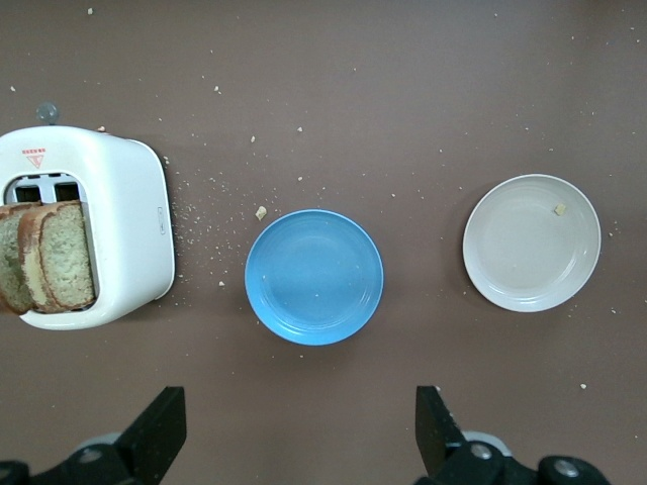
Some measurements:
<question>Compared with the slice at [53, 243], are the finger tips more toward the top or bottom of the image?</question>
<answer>Bottom</answer>
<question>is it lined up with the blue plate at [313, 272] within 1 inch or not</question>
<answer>Yes</answer>
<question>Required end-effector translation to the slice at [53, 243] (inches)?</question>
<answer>10.0 inches to the left; 1.9 inches up; 8.4 inches forward</answer>
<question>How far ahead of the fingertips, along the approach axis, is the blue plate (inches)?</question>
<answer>~16.3 inches</answer>
